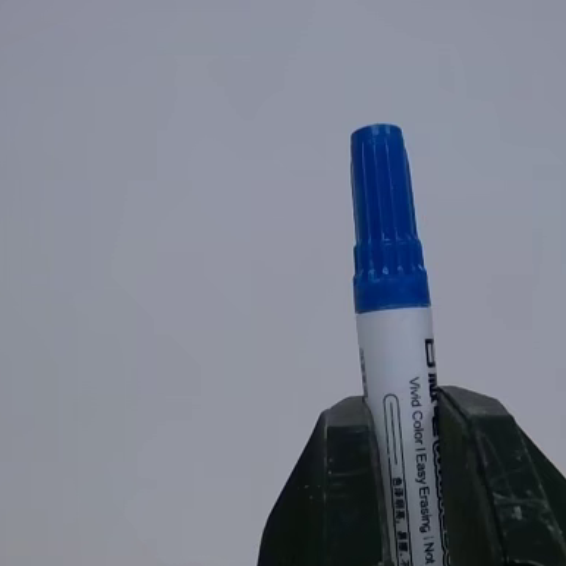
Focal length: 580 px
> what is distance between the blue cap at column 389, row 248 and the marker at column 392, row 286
0.6 centimeters
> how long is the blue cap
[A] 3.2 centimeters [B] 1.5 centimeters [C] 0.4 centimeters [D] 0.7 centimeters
A
